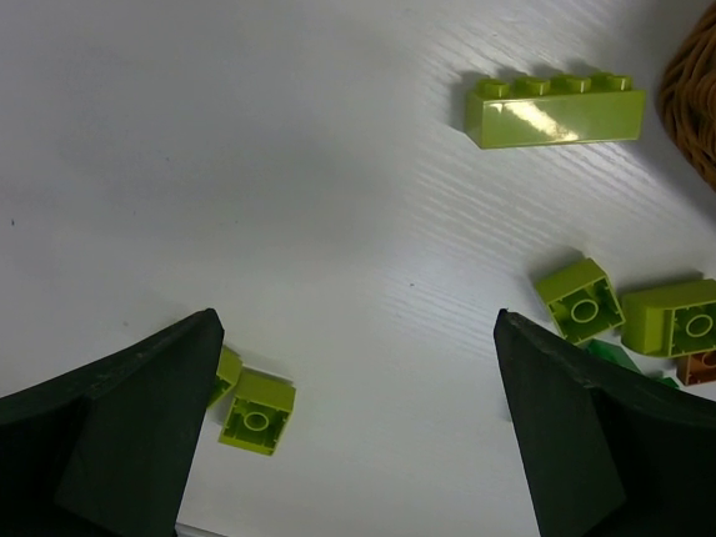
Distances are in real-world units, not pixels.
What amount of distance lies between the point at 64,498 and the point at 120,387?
0.82 inches

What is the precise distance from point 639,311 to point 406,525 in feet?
0.69

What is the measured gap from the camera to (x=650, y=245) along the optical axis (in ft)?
0.78

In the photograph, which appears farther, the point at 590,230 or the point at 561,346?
the point at 590,230

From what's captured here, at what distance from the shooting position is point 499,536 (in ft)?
1.11

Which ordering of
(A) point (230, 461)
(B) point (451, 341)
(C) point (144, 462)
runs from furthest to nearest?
(A) point (230, 461) > (B) point (451, 341) > (C) point (144, 462)

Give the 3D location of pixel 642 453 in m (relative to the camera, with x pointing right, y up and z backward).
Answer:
(0.041, -0.027, -0.069)

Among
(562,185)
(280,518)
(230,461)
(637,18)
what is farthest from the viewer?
(280,518)

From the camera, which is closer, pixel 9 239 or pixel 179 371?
pixel 179 371

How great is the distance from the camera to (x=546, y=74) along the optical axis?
0.20 meters

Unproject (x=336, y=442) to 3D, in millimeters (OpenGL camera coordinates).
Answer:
(-13, -105, -298)

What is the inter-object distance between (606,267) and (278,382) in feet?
0.60

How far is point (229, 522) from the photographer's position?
1.084 feet

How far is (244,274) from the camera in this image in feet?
0.81

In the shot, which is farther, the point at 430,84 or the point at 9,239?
the point at 9,239

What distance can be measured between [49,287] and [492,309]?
0.23 m

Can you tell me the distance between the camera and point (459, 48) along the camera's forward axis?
199 mm

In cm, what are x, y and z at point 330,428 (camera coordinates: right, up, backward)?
(-1.6, -9.5, -29.3)

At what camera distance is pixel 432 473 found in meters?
0.31

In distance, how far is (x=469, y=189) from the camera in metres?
0.23

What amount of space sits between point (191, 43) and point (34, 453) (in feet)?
0.58

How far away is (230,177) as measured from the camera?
0.23 metres

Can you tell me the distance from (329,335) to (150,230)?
4.06 inches
